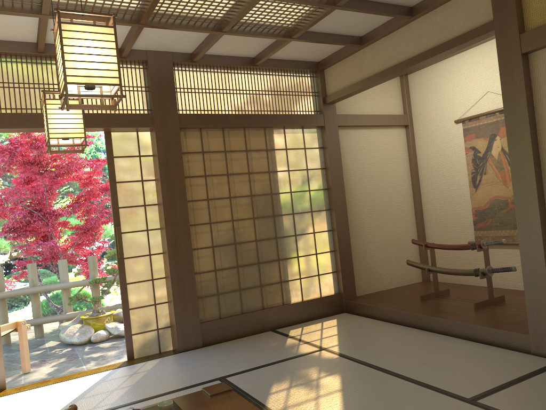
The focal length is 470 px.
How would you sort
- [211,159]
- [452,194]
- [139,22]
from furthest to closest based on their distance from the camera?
[452,194], [211,159], [139,22]

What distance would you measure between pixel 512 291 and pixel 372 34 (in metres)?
3.12

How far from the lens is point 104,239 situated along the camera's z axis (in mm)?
10461

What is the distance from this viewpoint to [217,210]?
5.02 m

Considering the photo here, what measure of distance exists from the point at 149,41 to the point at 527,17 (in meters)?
3.19

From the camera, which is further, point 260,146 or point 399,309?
point 260,146

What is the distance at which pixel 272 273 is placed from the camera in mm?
5281

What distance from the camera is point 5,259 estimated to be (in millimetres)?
9463

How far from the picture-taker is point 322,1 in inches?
151

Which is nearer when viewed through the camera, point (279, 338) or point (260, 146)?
point (279, 338)

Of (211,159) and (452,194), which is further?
(452,194)

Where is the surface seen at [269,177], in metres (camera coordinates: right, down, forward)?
(-0.04, -0.31, 5.33)

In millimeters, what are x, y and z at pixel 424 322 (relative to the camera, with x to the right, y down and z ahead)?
(1451, 1123, 4538)

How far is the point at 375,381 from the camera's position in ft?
11.0

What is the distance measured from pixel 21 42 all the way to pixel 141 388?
313cm

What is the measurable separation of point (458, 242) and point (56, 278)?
8.07 meters

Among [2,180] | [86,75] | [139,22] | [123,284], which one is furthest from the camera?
[2,180]

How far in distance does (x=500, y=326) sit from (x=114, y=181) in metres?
3.71

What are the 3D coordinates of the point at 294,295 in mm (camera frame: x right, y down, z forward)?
(240, 1031, 5393)

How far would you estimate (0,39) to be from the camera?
4056mm

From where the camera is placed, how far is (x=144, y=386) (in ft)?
12.4

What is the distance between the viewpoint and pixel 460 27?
156 inches

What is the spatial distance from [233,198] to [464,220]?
2.83m
